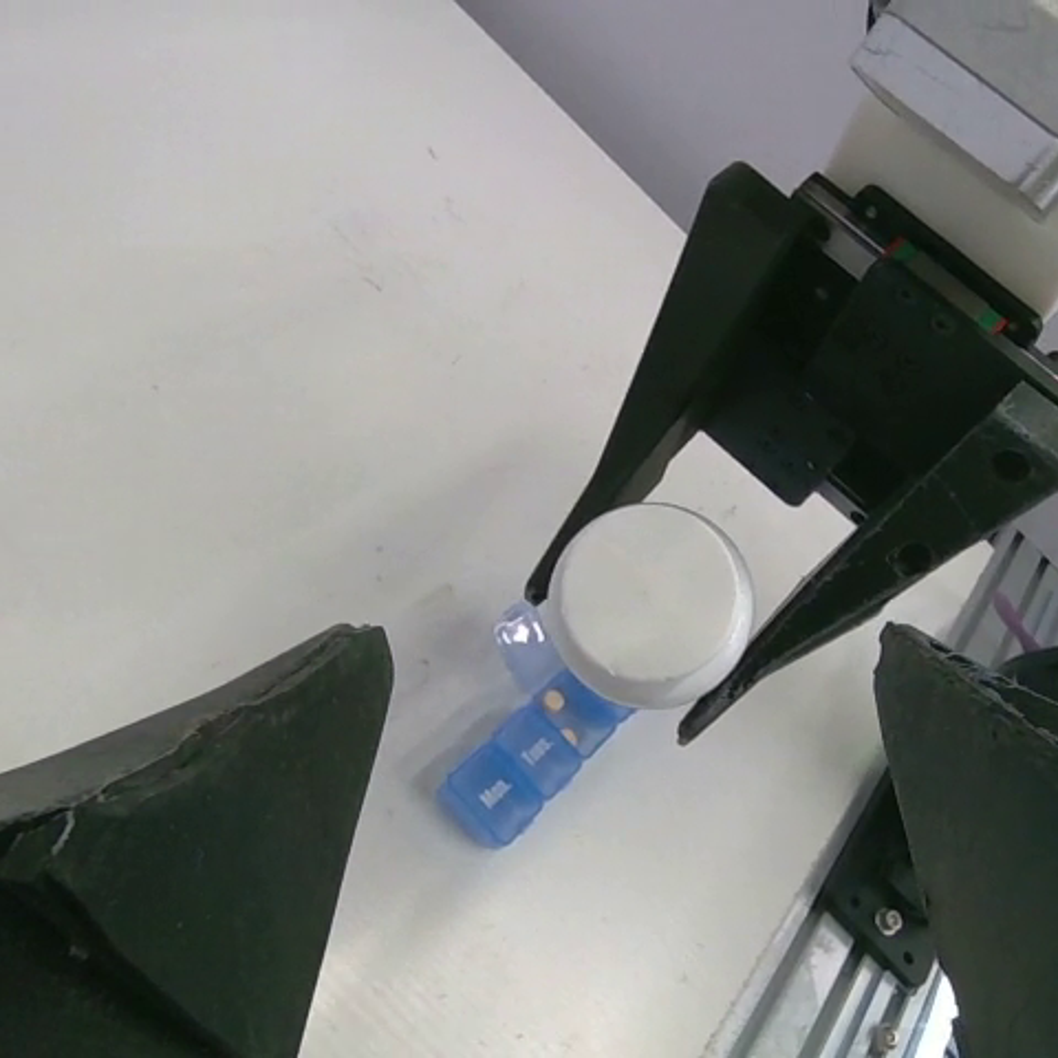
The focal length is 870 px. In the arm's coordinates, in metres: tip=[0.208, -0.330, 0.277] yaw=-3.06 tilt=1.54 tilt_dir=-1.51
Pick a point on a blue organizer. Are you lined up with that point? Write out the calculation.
Blue organizer: pixel (497, 792)
Where the gripper would land if lowered vertically: (316, 941)
Offset right in the image ≈ 0.057 m
Offset up in the image ≈ 0.062 m
Image right, in the arm's axes = (cos(yaw), sin(yaw)) = (cos(-3.06), sin(-3.06)) = (-0.997, -0.082)
Image up, in the arm's axes = (-sin(yaw), cos(yaw)) = (0.082, -0.997)
Move = offset right * image right + offset up * image up = 0.057 * (-0.997, -0.082) + 0.062 * (0.082, -0.997) = (-0.052, -0.066) m
New position = tip + move = (0.208, -0.330) + (-0.052, -0.066) = (0.156, -0.396) m
Distance to move = sqrt((-0.052)^2 + (-0.066)^2) = 0.084 m
Lined up (within 0.02 m)? 0.084 >= 0.02, so no
